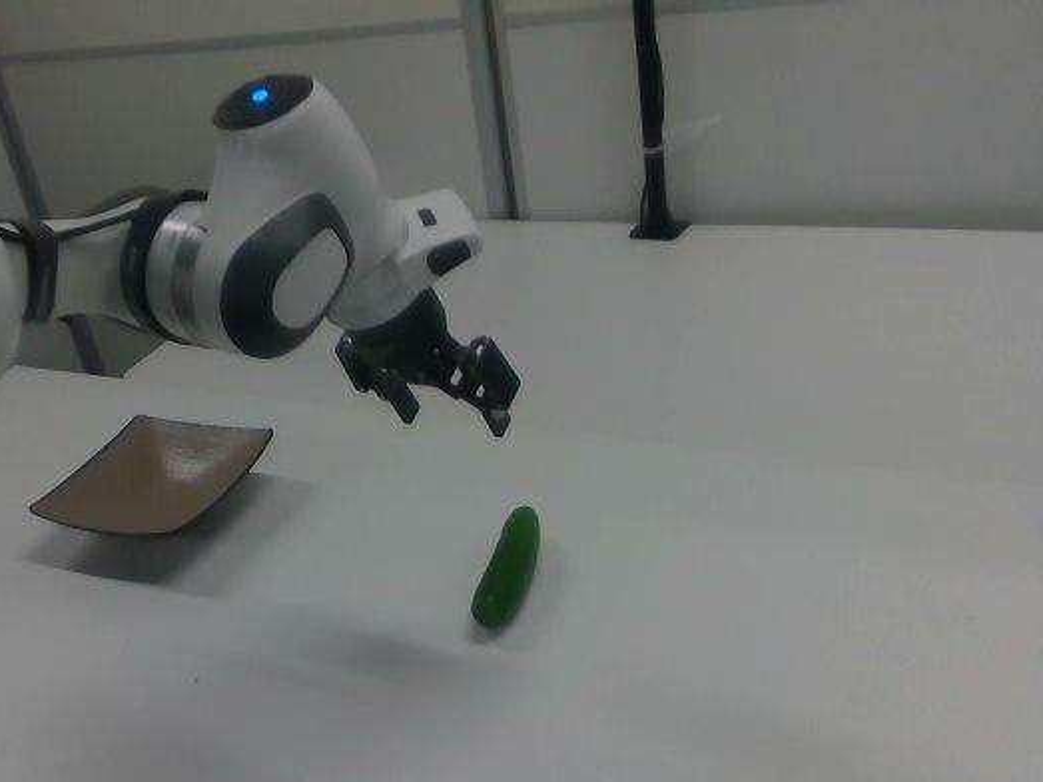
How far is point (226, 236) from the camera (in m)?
0.75
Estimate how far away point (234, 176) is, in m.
0.76
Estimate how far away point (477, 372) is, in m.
0.92
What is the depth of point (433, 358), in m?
0.94
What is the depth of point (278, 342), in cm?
78.2
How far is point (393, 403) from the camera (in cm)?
102.7
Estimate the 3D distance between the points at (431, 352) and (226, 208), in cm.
22.9
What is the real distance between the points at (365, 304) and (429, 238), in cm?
6.5
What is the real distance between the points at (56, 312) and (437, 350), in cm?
28.9
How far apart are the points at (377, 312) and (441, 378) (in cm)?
10.3
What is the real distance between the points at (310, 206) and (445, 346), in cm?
19.6
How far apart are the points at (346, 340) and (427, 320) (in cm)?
10.4
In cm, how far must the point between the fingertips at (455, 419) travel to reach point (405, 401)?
4.7
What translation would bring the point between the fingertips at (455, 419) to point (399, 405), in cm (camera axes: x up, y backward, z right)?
1.2, -0.5, -4.7
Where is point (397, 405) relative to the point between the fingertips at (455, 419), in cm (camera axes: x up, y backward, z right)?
1.2, -0.2, -4.9
